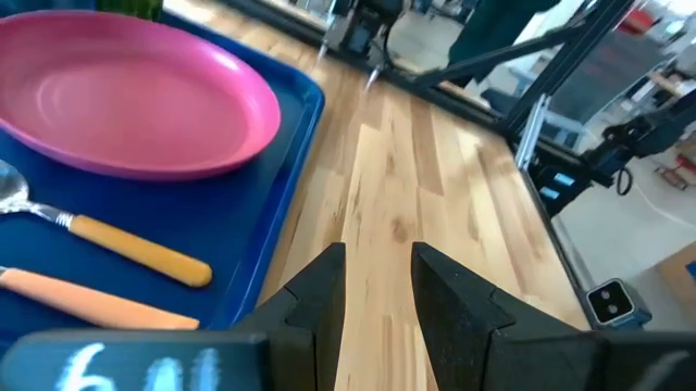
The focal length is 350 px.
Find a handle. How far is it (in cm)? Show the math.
Pixel: (160, 259)
Edge pixels: (72, 220), (210, 279)
Apparent size = sqrt((210 - 72)^2 + (279 - 220)^2) = 150 px
Actual size ≈ 9.9 cm
Distance from the camera = focal length * actual size / apparent size = 350 * 9.9 / 150 = 23.1 cm
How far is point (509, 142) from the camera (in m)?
0.74
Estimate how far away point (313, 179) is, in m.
0.39
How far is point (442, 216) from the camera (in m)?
0.45
